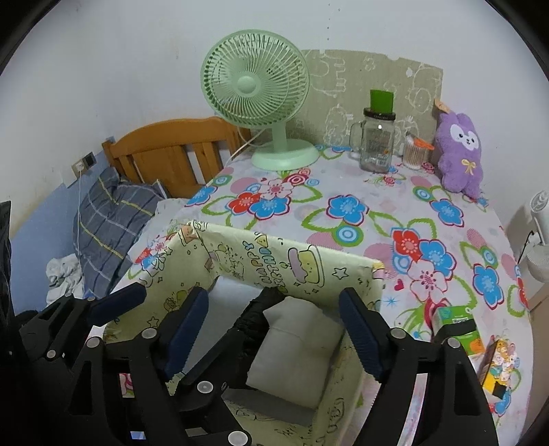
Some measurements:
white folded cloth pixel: (295, 346)
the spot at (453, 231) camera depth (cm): 27.3
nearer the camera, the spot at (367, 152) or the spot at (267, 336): spot at (267, 336)
